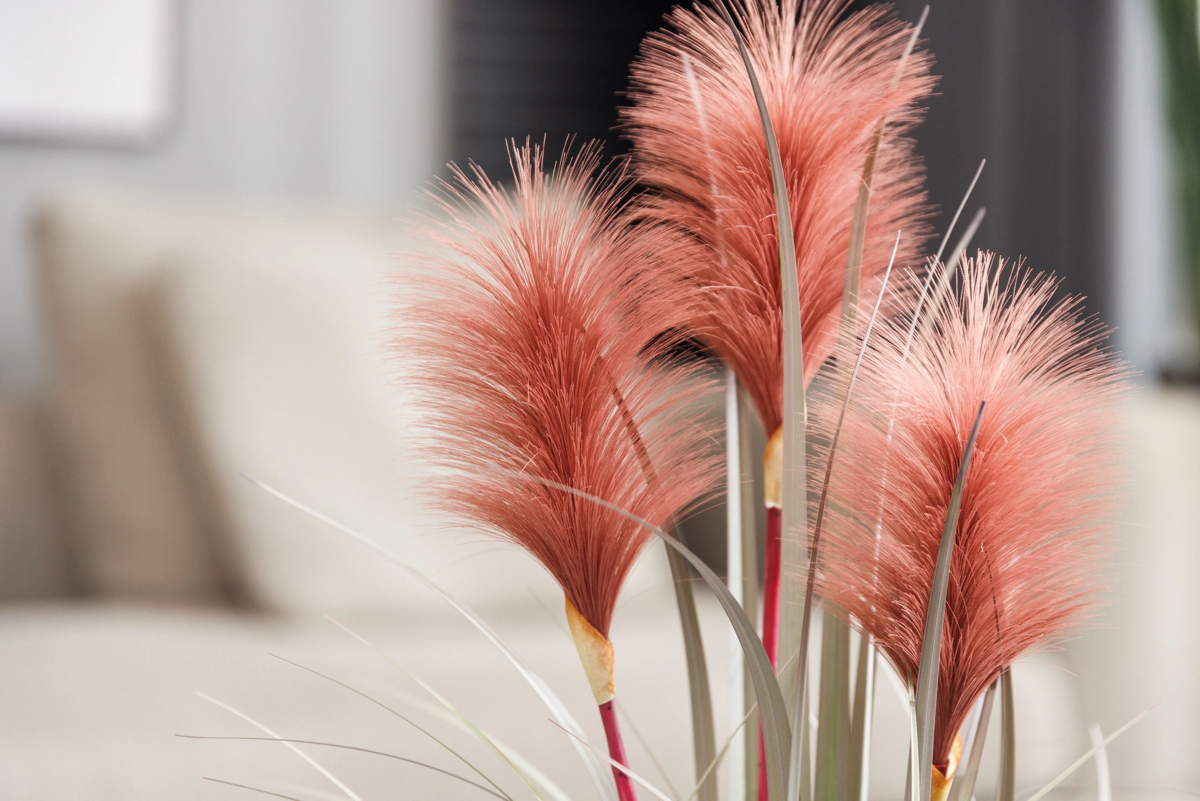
(1) What's the range from the camera to the sofa cushion at <118, 396>? Report lengths in cm. Digits only.
Solution: 158.4
(2) Tell me the distance from the viewpoint to the yellow sheath at plume base at <592, 653>. Report lengths in cm. Digits only.
Solution: 45.9
(3) Find which of the red stem at <772, 585> and the pink pampas grass plume at <1002, 490> lies farther from the camera.
Solution: red stem
(4) Which is further off, the spot at pixel <162, 47> or the spot at pixel <75, 258>?
Solution: spot at pixel <162, 47>
(5) depth from camera for the spot at pixel <893, 173>
Report lengths in cm. Digits only.
Solution: 53.3
(6) depth of the spot at pixel <1101, 225>
Report lengths in cm. Digits only.
Solution: 189.4
(7) need distance the pink pampas grass plume at <1002, 490> to the red stem at <772, 585>
Report lengths in cm. Digits only.
Solution: 11.4
